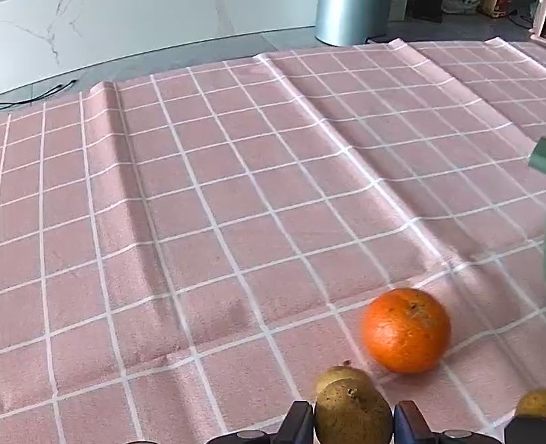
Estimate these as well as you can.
Distance of the small brown longan at (354, 418) from the lens? Measure in millimeters.

141 millimetres

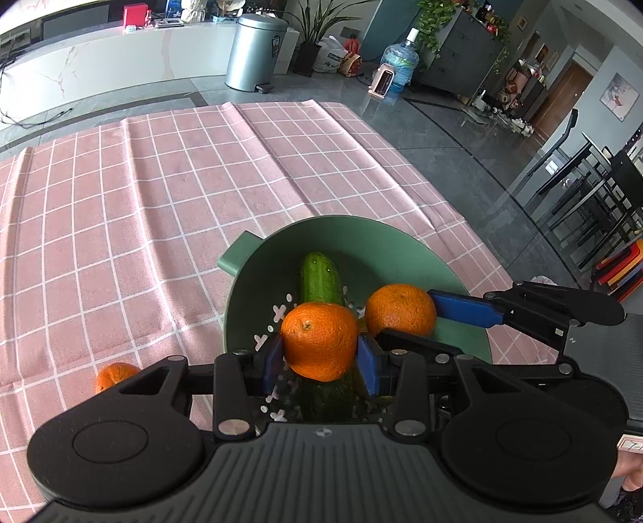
Distance of the orange at (320, 340) from the lens? Measure in millimeters.

143 millimetres

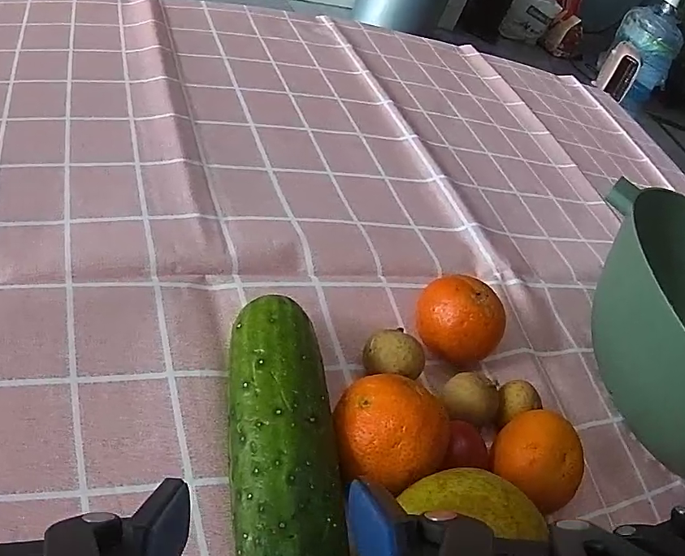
Distance of the cucumber at (286, 470) from the lens? Measure in millimeters.

186 millimetres

